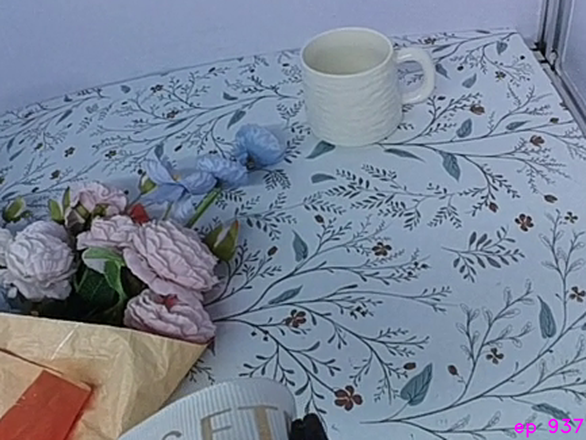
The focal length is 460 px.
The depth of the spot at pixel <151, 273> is 31.0 cm.
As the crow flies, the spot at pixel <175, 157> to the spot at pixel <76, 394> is 29.7 cm.
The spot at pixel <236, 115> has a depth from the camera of 51.9 cm.
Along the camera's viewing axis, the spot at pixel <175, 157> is 49.4 cm out.
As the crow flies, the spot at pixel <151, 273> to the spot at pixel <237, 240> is 11.1 cm.
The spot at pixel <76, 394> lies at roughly 25.9 cm from the camera.
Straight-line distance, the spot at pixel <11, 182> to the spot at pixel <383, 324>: 50.2 cm.
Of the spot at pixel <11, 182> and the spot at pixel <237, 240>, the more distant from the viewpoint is the spot at pixel <11, 182>.
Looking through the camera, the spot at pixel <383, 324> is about 33.4 cm away.
